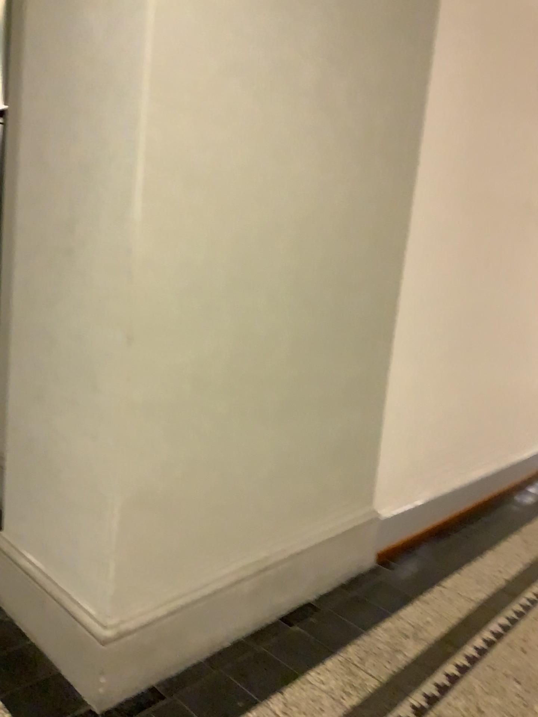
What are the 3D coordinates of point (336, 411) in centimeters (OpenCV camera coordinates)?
(28, 25, 244)

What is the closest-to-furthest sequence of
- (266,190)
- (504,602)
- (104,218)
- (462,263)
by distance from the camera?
1. (104,218)
2. (266,190)
3. (504,602)
4. (462,263)

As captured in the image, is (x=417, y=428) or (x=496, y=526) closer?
(x=417, y=428)

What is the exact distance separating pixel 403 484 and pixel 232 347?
1.50 metres

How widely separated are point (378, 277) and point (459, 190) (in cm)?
77

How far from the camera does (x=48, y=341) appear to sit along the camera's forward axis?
208 cm

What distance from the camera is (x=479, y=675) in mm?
2180

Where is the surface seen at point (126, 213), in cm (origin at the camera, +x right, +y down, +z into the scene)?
(-40, -39, 170)

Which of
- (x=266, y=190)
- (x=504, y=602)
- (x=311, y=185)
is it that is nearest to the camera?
(x=266, y=190)

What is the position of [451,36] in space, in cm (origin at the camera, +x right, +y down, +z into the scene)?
(80, -137, 258)

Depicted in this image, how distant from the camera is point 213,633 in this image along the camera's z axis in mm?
2080

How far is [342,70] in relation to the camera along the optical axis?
2088mm

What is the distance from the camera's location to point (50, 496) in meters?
2.09

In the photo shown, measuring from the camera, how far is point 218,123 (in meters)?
1.75

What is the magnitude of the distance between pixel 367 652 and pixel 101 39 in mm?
2281

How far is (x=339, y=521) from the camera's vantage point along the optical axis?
2.61 meters

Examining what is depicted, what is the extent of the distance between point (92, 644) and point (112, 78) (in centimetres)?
169

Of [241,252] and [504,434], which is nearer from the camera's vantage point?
[241,252]

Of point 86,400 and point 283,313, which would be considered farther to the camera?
point 283,313

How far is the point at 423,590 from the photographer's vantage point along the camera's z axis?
8.91ft

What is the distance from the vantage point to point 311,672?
2.09 metres

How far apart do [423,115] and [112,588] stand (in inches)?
86.3

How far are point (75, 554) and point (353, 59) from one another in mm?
1963
